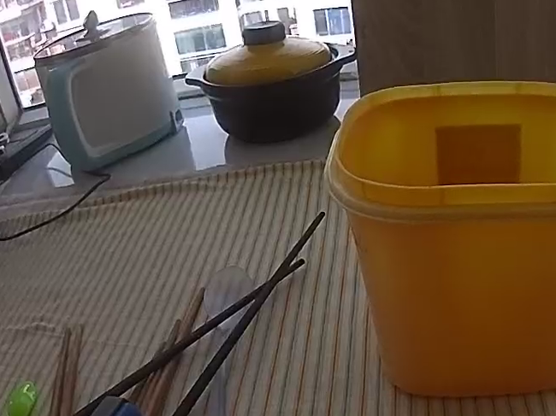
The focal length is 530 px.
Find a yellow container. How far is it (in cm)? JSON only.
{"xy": [488, 200], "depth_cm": 18.9}
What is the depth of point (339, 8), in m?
0.685
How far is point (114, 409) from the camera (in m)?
0.092
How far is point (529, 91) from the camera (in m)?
0.273
